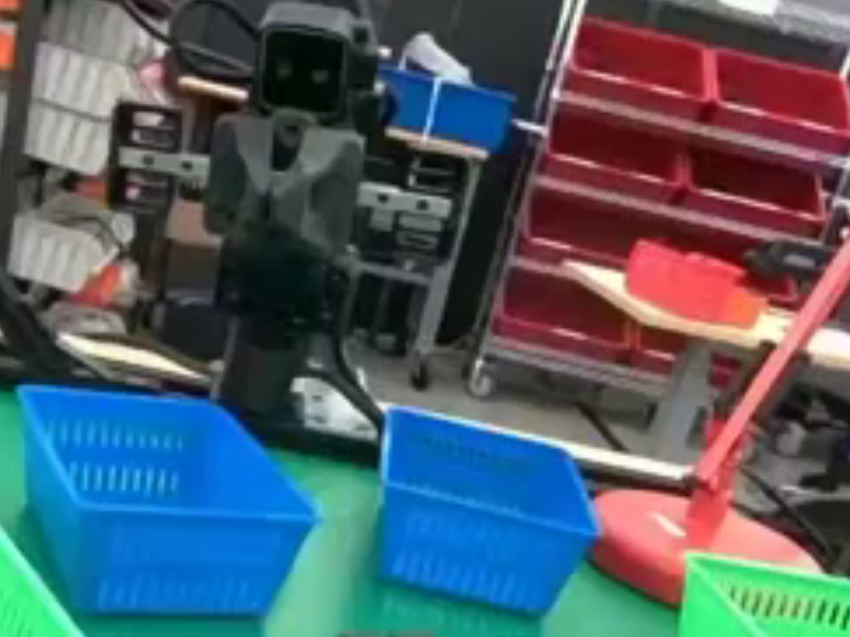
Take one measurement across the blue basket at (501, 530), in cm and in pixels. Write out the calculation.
True size ≈ 10.3 cm
Opposite edges: (385, 491), (588, 541)
Size in the image = √((588 − 385)² + (541 − 491)²) = 209 px
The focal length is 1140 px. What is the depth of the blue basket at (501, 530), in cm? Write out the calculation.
Distance = focal length × true size / size in the image = 1140 × 10.3 / 209 = 56.2 cm
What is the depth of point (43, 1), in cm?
257.8
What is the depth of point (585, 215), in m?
4.09
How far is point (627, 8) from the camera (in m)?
4.23
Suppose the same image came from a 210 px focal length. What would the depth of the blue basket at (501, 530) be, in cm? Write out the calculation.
Distance = focal length × true size / size in the image = 210 × 10.3 / 209 = 10.3 cm
